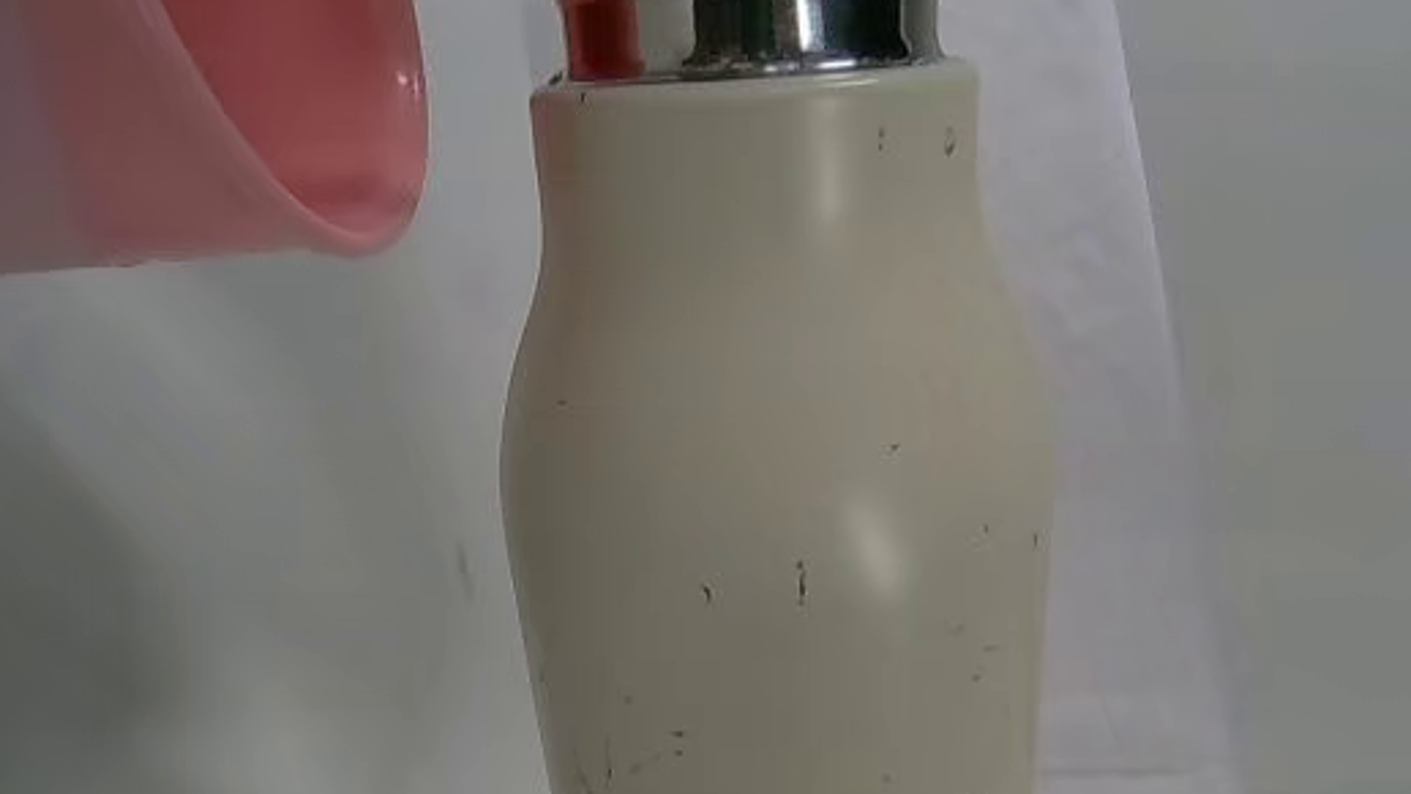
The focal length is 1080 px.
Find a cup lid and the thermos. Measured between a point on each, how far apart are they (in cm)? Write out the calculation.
Cup lid: pixel (135, 66), depth ≈ 8.7 cm
Thermos: pixel (790, 585), depth ≈ 11.7 cm
Difference across the image ≈ 7.0 cm
Depth difference = 11.7 - 8.7 = 3.0 cm
Total distance = sqrt(difference across the image^2 + depth difference^2) = sqrt(7.0^2 + 3.0^2) = 7.6 cm
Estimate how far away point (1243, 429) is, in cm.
68.0
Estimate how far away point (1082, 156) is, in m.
0.534
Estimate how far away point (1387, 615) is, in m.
0.678
